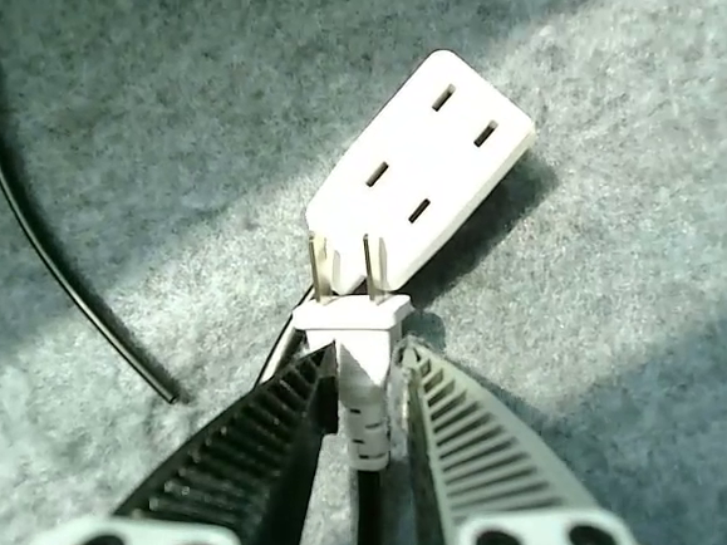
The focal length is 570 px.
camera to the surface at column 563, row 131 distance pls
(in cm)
approximately 14.4 cm
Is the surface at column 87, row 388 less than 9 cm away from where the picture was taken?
no
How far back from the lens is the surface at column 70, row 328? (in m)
approximately 0.139 m
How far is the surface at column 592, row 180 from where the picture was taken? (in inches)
approximately 5.6 in
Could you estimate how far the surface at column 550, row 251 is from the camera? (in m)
approximately 0.140 m
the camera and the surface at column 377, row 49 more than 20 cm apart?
no
